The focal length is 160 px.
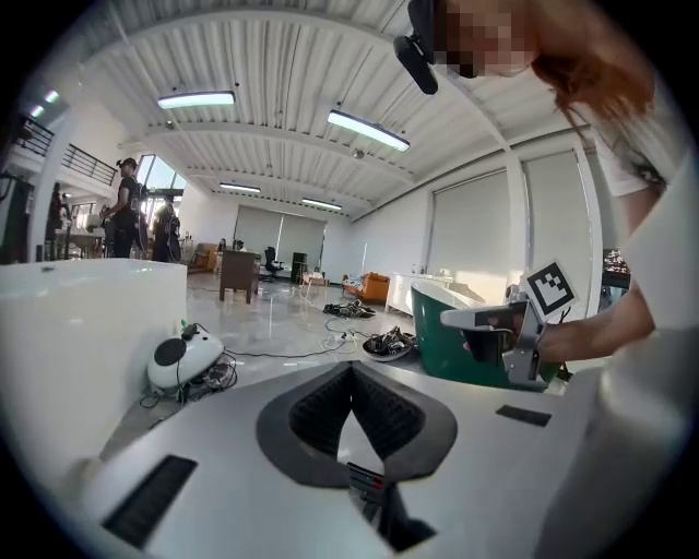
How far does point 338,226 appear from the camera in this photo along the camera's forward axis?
18.247 ft

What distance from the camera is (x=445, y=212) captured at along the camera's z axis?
109.27 inches

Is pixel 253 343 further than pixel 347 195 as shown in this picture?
No

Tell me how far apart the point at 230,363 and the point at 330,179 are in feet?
14.39

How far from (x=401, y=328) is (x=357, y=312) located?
69.0 cm

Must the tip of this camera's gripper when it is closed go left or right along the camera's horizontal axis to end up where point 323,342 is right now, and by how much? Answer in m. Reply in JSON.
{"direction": "left", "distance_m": 0.242}

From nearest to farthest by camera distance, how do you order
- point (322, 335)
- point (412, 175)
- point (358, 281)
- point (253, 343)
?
point (253, 343) → point (322, 335) → point (412, 175) → point (358, 281)

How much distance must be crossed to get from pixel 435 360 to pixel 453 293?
31.88 inches

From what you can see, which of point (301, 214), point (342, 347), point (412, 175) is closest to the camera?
point (342, 347)

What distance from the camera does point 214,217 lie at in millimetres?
4470

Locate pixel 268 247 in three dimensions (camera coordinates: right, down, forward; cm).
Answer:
(-270.0, -116.2, 514.5)

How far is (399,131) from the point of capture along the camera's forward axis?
195.7cm

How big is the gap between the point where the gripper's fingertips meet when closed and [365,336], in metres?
1.74

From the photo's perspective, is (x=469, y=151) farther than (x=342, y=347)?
Yes

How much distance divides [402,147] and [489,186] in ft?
4.95

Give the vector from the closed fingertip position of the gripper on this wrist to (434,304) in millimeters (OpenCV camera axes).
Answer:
(575, 98, 945)

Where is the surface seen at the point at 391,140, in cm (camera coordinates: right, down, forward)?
(58.7, -195.9, 183.1)

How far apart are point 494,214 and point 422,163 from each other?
1.66 metres

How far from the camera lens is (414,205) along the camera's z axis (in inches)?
132.08

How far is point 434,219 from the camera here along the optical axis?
301.3 cm

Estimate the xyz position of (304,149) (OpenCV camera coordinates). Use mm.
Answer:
(-886, -2639, 2696)

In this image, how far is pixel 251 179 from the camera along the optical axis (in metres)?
3.66

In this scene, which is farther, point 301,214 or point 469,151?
point 301,214

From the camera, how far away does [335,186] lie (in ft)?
13.67

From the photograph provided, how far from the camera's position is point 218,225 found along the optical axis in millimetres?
4542

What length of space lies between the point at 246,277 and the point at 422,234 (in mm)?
3242

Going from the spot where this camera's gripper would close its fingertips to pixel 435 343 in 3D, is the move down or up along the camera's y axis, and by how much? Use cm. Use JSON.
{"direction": "down", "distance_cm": 38.3}
